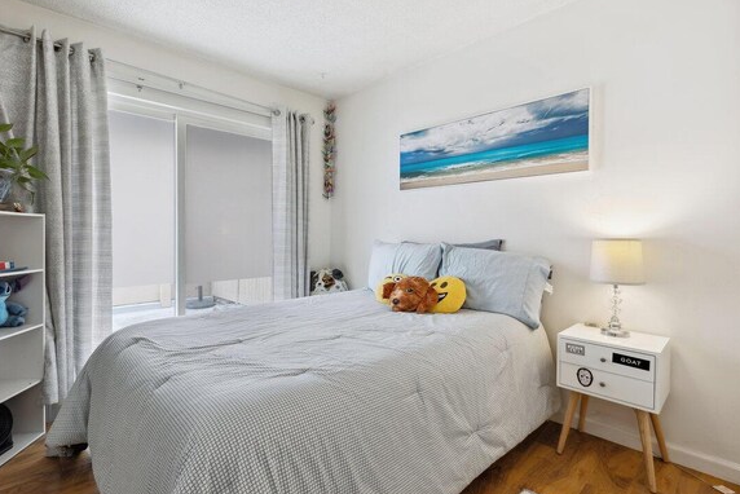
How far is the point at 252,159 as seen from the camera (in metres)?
3.35

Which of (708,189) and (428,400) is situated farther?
(708,189)

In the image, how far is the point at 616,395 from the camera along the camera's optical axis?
1.80m

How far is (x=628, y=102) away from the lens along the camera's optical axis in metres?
2.05

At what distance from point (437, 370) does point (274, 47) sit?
2.49m

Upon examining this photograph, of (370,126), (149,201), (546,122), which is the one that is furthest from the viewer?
(370,126)

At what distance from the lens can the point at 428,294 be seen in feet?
7.19

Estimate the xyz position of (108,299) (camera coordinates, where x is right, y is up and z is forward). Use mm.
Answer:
(-1735, -346, 2447)

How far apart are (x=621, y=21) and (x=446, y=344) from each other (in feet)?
6.56

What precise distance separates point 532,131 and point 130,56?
2774mm

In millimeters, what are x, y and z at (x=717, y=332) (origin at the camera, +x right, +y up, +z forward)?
(1654, -409, 1829)

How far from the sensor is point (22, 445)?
198 centimetres

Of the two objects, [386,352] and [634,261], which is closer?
[386,352]

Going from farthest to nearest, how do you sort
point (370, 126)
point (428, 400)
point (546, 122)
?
point (370, 126), point (546, 122), point (428, 400)

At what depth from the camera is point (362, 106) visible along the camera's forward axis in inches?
137

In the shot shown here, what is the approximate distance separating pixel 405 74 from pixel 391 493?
2.95m

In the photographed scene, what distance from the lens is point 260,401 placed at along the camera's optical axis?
3.39 feet

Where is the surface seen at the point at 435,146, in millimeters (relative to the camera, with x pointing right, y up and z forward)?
(502, 775, 2890)

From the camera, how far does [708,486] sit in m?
1.75

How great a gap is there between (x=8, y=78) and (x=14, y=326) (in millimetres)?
1414

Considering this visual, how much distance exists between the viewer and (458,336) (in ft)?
5.58

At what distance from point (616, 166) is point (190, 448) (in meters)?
2.35

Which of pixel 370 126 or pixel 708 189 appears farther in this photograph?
pixel 370 126
